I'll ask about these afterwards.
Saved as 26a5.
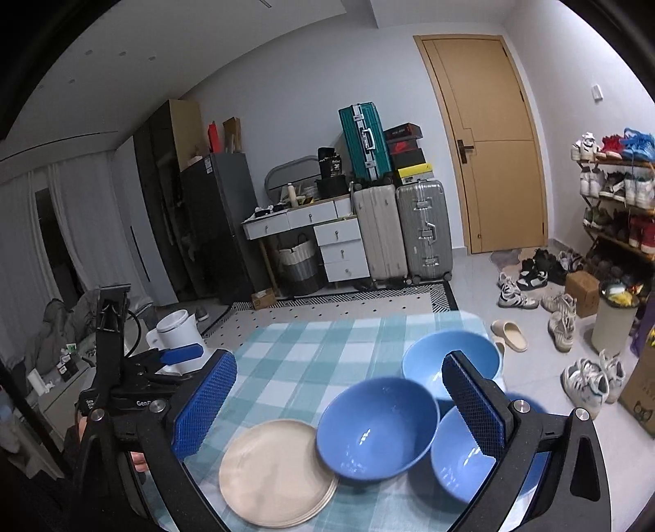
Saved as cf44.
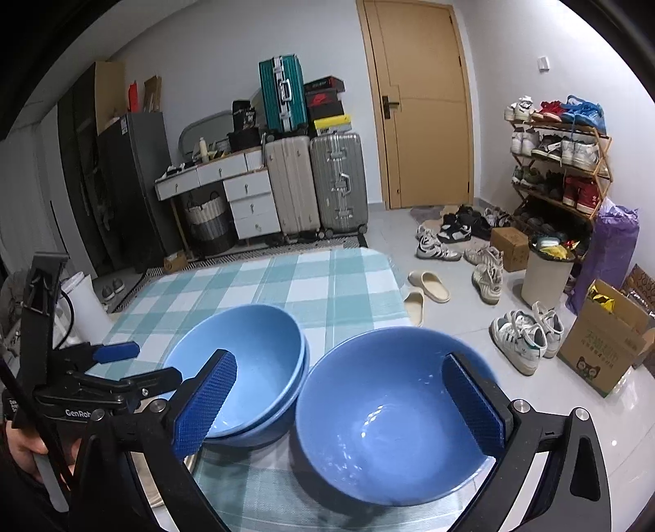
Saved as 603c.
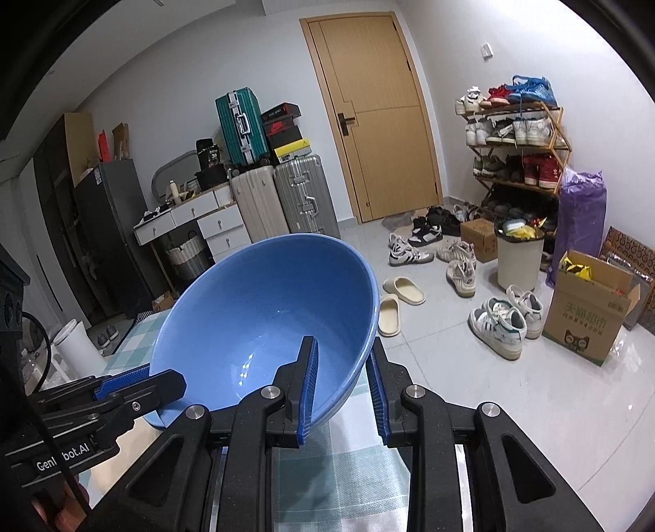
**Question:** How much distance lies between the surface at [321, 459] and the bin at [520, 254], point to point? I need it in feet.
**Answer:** approx 3.9 feet

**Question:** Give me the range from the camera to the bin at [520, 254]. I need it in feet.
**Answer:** Approximately 3.2 feet.

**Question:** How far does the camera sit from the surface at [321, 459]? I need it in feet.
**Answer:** Approximately 0.8 feet.

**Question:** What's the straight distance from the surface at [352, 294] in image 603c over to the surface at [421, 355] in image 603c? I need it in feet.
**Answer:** My estimate is 2.9 feet.

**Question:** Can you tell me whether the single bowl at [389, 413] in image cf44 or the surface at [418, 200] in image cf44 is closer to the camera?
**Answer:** Closer: the single bowl at [389, 413] in image cf44

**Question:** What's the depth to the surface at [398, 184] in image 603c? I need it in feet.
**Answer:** Its depth is about 8.4 feet.

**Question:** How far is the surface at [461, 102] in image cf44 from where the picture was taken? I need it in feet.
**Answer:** That's 6.3 feet.

